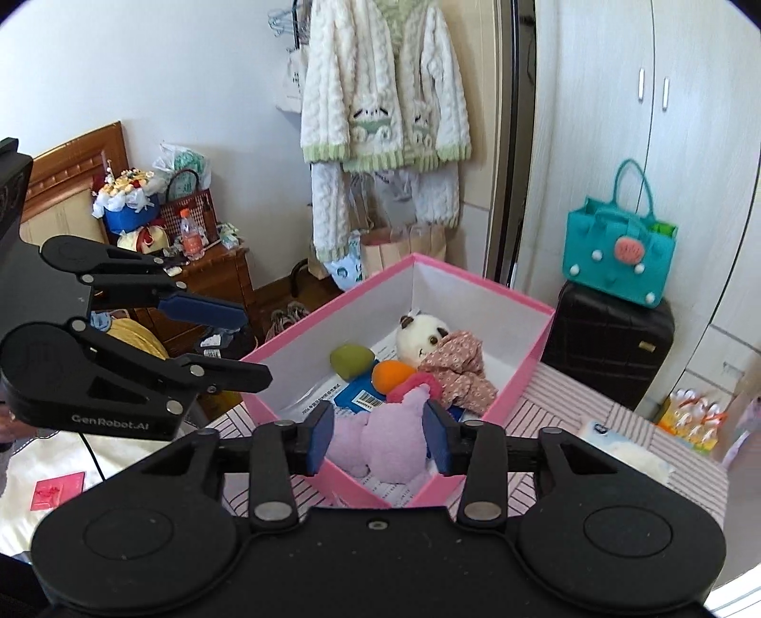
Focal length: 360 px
- If the purple plush toy stays put and the wooden dresser is nudged so they touch, which way is the wooden dresser nudged, left or right, as the camera sees it?
- right
- Is it accurate to tell a viewer of this photo that the wooden dresser sits on the left side of the purple plush toy?
- yes
- If this were one lens of a stereo pair, which would show the larger disparity between left and right images: the wooden dresser or the purple plush toy?
- the purple plush toy
